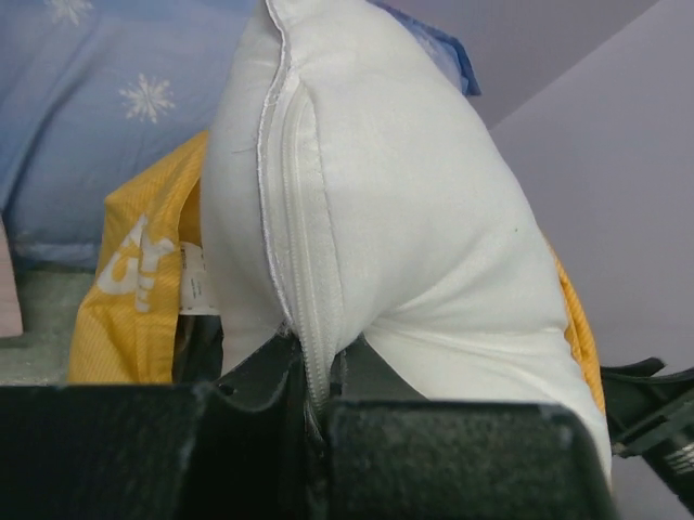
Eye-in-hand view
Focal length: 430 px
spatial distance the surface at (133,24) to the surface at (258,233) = 35.3 cm
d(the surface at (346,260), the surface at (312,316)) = 1.5 cm
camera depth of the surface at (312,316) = 9.7 cm
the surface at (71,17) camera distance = 34.0 cm
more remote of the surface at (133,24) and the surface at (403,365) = the surface at (133,24)
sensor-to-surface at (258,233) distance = 10.6 cm
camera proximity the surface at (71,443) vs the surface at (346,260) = the surface at (71,443)
